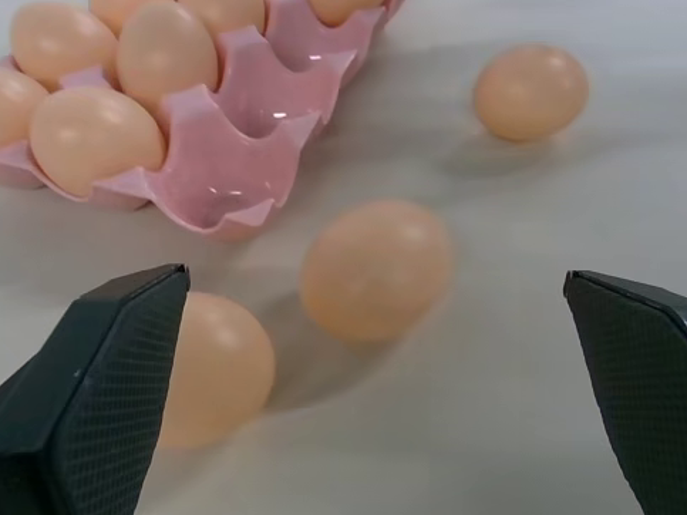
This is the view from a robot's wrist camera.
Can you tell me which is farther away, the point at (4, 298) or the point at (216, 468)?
The point at (4, 298) is farther.
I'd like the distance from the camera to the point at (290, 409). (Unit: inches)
Somewhere near 5.9 inches.
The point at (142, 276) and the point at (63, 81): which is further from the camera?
The point at (63, 81) is the farther one.
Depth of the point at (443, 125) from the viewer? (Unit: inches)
Somewhere near 9.4 inches.
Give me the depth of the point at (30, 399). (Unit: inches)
2.4 inches or so.
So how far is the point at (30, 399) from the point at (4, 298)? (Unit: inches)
~5.9 inches
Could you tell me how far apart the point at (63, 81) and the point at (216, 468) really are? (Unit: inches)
About 6.1 inches, straight-line.
